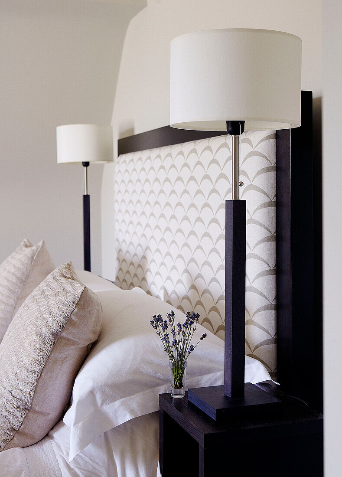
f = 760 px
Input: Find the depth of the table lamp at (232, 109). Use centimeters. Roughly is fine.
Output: About 128 cm.
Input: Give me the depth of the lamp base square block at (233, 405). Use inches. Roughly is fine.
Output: About 52 in.
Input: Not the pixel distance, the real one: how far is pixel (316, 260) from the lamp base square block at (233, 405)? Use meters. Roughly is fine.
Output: About 0.39 m.
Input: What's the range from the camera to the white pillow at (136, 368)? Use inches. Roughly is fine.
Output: About 57 in.
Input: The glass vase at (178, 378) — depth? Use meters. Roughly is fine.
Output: About 1.42 m.
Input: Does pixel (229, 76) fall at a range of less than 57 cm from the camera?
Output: No.
